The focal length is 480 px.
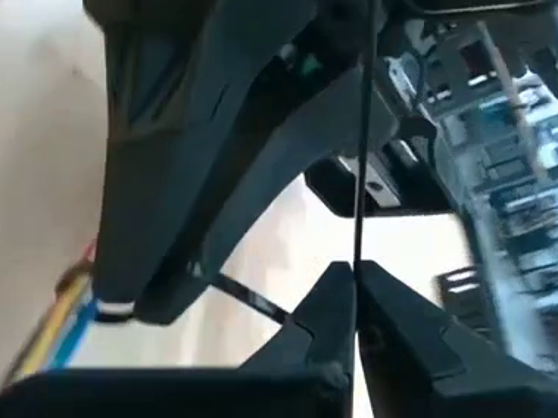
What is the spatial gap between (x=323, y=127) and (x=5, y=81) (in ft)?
0.332

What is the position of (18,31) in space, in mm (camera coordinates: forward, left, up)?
(163, 87, 60)

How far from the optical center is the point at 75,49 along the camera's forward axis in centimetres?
18.1

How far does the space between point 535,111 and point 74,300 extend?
3428 millimetres

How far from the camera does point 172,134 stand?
0.102 metres

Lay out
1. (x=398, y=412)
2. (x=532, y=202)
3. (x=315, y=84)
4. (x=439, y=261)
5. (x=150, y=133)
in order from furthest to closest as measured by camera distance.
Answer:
(x=532, y=202) → (x=439, y=261) → (x=315, y=84) → (x=150, y=133) → (x=398, y=412)

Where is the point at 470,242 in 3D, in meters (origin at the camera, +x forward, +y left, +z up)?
(0.722, -0.297, -0.051)

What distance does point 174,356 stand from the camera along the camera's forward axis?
17.1 cm

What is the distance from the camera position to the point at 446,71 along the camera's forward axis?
3143 mm

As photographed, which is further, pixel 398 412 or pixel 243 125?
pixel 243 125

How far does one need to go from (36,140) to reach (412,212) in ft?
0.435

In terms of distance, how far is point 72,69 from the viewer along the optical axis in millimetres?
177

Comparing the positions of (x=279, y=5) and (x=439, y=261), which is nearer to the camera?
(x=279, y=5)

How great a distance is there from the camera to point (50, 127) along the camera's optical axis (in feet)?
0.526

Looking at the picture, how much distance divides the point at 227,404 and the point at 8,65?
158 millimetres

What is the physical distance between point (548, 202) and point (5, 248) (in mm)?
4438

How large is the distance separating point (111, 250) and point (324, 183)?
4.56 inches

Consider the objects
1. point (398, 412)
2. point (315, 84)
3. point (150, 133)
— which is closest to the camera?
point (398, 412)

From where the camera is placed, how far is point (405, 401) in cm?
6.9

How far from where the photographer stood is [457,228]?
2.248 ft

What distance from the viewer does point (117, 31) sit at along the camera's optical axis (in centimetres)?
11.9

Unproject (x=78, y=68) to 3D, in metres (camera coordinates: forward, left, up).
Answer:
(0.179, 0.074, 0.052)

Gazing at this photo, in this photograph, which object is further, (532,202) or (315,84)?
(532,202)
